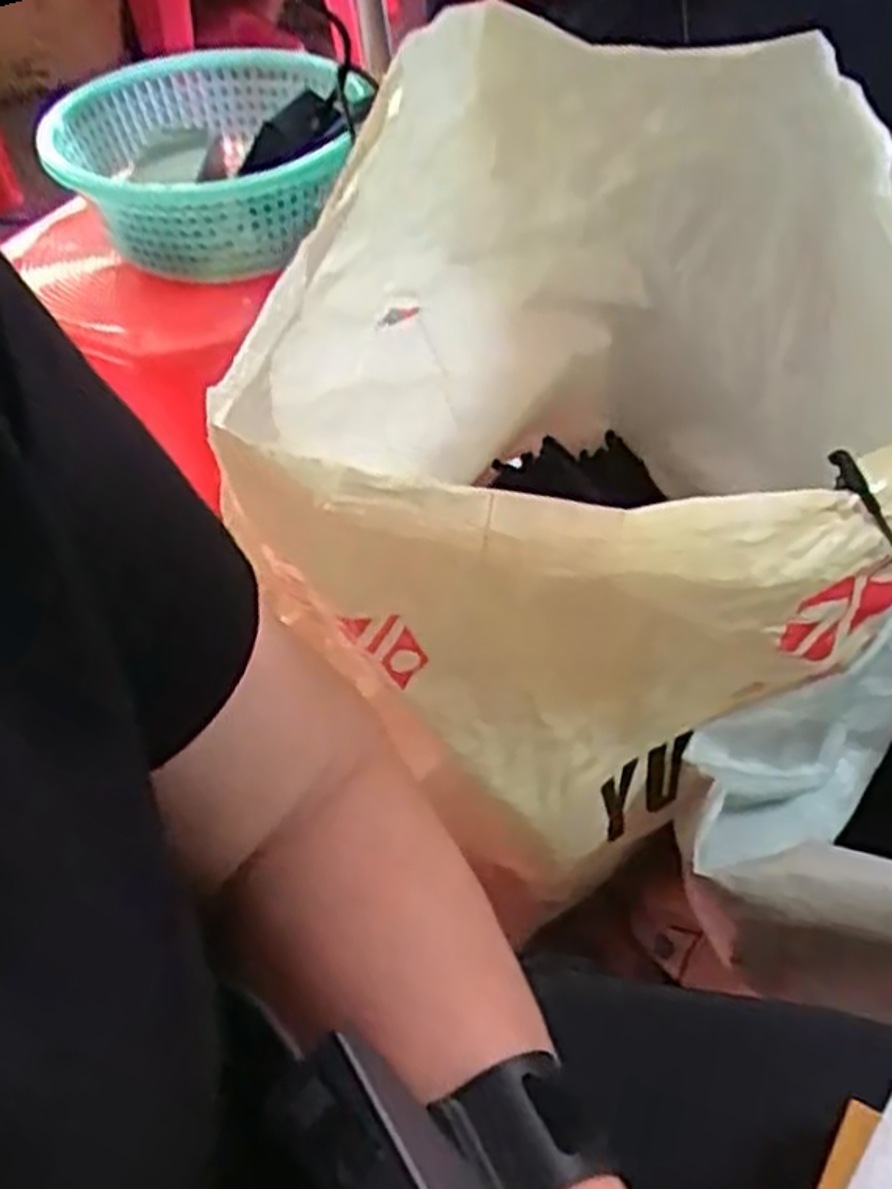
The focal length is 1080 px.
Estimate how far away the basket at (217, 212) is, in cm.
85.1
